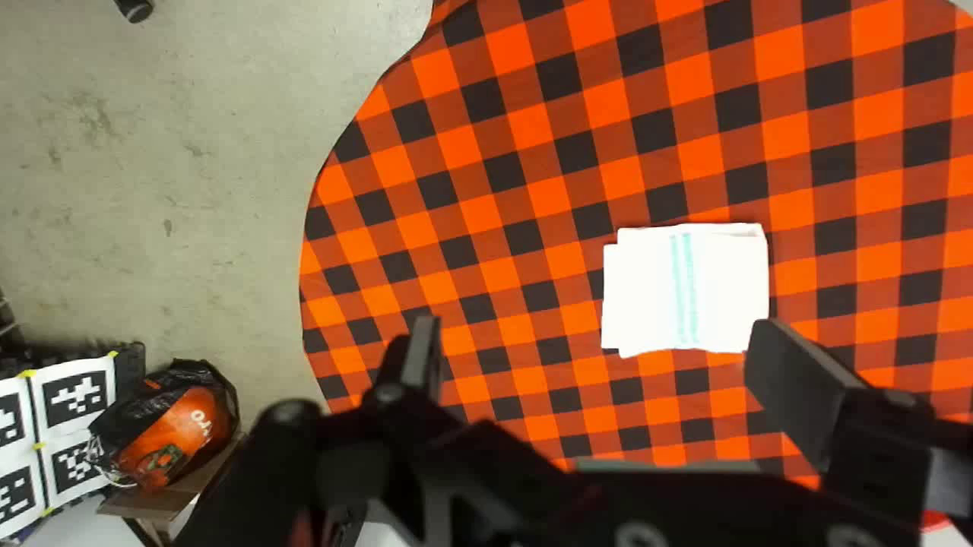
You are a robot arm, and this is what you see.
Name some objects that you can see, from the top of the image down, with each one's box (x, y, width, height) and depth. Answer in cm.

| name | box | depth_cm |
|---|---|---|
| orange plaid tablecloth | [300, 0, 673, 479] | 63.6 |
| folded white cloth | [601, 223, 168, 134] | 62.2 |
| orange black bag | [88, 359, 151, 133] | 177.3 |

